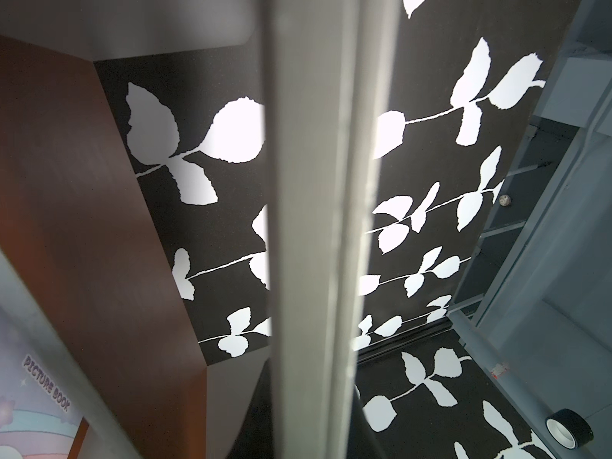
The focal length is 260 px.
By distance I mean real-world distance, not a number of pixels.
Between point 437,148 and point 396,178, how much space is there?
8.9 cm

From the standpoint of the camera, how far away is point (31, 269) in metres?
0.091

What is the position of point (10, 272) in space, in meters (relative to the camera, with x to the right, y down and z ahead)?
(-0.101, 0.014, 0.083)

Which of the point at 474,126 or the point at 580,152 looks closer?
the point at 474,126

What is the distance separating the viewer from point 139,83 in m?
0.281

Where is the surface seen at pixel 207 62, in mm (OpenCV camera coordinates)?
(-117, -185, 293)

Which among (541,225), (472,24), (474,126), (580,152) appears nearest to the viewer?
(472,24)

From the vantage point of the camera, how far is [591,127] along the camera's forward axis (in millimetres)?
1466

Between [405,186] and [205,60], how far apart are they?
1.285 feet

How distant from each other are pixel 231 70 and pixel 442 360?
91.7 centimetres

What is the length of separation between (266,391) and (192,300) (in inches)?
18.56

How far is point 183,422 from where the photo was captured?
0.202m

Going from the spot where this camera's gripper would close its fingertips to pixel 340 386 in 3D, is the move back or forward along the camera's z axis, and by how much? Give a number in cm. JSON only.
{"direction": "back", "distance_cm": 4.2}

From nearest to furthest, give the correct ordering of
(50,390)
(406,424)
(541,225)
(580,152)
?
(50,390), (406,424), (580,152), (541,225)

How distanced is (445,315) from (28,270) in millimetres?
1028

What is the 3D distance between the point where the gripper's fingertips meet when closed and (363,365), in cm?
82.3

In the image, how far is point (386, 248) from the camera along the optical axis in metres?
0.597

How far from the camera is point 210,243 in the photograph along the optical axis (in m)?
0.433

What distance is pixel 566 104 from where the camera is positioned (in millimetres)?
1536

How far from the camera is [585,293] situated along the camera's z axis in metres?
2.101

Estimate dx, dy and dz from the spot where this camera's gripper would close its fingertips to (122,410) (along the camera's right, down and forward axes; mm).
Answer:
(-88, 38, 31)

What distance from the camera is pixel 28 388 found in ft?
0.668

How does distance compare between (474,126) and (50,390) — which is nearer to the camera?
(50,390)

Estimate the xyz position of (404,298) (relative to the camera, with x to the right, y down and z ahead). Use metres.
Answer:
(0.276, 0.180, 0.747)

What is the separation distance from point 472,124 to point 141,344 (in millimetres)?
575

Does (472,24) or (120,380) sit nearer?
(120,380)

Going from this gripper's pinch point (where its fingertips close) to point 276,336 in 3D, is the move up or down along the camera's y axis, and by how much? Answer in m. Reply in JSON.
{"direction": "up", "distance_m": 0.029}
